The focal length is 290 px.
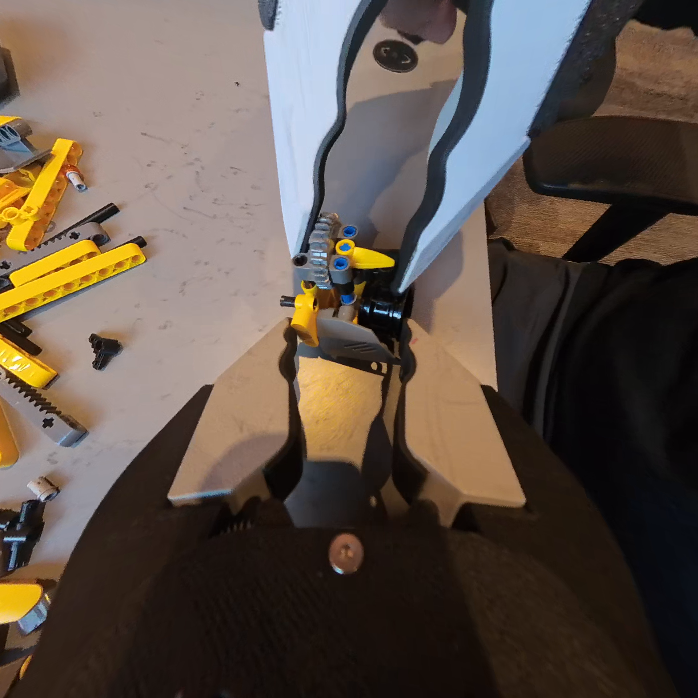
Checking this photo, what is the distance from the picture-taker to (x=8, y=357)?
13.0cm

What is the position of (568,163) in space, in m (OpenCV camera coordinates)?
(0.198, -0.168, 0.265)

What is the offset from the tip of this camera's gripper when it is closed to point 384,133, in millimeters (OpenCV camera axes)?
(25, -133, 49)

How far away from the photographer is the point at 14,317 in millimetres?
142

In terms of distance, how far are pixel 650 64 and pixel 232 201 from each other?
2291mm

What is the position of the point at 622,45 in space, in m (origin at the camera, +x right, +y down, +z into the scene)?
(1.305, -1.445, 1.397)

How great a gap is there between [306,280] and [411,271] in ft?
0.135

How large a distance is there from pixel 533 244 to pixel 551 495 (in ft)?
3.983

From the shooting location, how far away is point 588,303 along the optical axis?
25.6 centimetres

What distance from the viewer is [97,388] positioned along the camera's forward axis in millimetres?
138

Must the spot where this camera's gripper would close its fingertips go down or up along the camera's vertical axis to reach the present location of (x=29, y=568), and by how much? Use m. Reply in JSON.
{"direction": "down", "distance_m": 0.103}

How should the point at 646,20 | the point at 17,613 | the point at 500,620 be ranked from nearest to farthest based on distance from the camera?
the point at 500,620, the point at 17,613, the point at 646,20

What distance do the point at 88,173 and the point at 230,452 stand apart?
0.657ft

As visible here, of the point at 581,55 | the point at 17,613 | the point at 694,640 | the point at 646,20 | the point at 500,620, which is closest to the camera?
the point at 500,620

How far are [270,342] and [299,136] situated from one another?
0.223ft

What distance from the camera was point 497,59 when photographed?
3.08 inches

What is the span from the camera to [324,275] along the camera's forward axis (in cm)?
11.0

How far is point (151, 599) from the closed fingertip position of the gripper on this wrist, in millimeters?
124

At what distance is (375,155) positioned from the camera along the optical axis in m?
0.195

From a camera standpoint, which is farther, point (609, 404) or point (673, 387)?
point (609, 404)

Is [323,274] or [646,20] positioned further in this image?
[646,20]

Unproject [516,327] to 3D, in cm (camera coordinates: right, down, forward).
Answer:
(14.9, -2.0, 26.1)

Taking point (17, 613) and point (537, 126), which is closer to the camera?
point (537, 126)

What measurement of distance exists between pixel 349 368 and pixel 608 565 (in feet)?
0.379

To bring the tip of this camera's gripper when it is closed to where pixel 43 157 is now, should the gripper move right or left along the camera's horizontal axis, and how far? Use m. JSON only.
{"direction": "left", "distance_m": 0.166}

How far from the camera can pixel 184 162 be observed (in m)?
0.178

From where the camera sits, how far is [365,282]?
132mm
